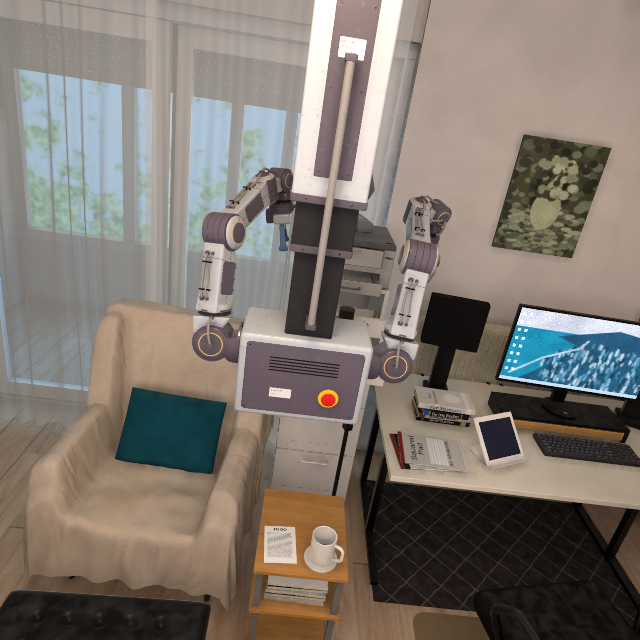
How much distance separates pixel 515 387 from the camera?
2.60m

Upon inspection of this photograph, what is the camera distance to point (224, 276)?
3.857ft

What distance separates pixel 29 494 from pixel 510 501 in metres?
2.39

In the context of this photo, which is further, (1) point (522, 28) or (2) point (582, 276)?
(2) point (582, 276)

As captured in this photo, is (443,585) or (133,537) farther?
(443,585)

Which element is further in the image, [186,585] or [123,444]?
[123,444]

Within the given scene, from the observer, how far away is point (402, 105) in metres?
2.37

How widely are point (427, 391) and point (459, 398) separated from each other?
143 millimetres

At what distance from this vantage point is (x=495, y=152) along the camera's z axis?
2.37 m

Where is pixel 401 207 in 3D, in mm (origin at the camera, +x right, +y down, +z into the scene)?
(402, -555, 2471)

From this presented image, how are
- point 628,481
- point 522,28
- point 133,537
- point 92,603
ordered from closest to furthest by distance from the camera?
point 92,603, point 133,537, point 628,481, point 522,28

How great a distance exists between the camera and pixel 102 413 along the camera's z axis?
2.07 meters

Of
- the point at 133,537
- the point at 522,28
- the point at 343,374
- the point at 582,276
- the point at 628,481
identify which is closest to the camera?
the point at 343,374

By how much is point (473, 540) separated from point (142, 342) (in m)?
1.88

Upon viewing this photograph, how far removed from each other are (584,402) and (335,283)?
2053 mm

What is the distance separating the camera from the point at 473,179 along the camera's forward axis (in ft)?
7.92

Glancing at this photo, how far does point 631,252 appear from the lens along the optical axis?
2561 millimetres

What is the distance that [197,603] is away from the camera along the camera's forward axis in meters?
1.53

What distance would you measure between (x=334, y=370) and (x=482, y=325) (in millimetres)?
1307

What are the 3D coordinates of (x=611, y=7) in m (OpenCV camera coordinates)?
(1.239, -1.328, 2.127)

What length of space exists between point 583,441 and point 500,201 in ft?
3.86

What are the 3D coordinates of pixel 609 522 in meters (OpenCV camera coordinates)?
(1.619, 1.133, 2.799)

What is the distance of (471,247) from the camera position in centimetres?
255.2
